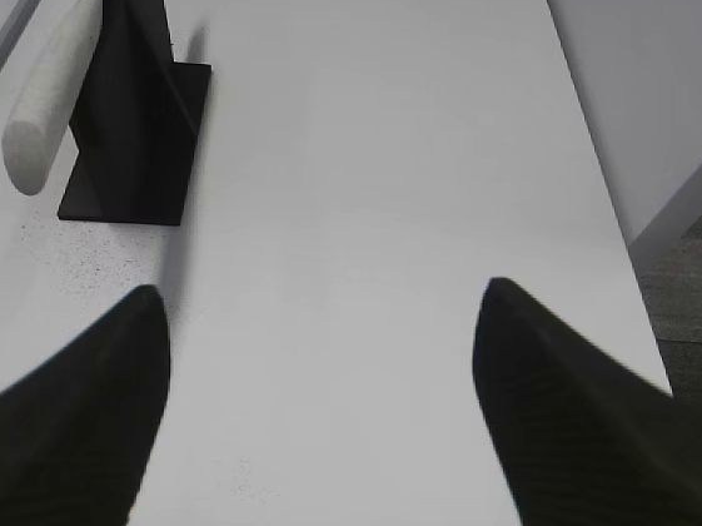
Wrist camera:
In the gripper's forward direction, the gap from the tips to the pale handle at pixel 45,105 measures 0.155 meters.
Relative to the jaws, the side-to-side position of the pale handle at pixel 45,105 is 0.115 meters left.
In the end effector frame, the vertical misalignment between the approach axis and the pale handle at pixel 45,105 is 0.003 meters up.
